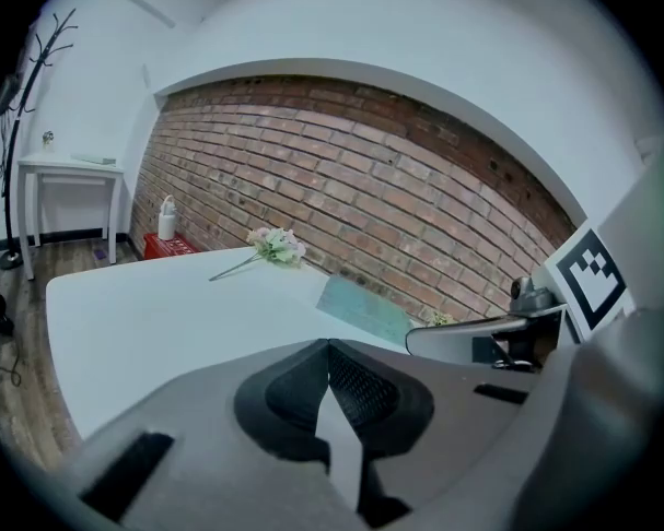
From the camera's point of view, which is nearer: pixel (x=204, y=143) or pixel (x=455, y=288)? Pixel (x=455, y=288)
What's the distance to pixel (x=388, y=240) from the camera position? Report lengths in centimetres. 51.6 cm
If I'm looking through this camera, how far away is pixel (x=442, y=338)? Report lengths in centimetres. 11.5 cm
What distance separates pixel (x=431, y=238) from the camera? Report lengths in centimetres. 48.6 cm
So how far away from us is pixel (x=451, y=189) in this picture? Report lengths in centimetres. 44.5 cm
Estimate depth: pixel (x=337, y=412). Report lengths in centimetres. 16.0 cm
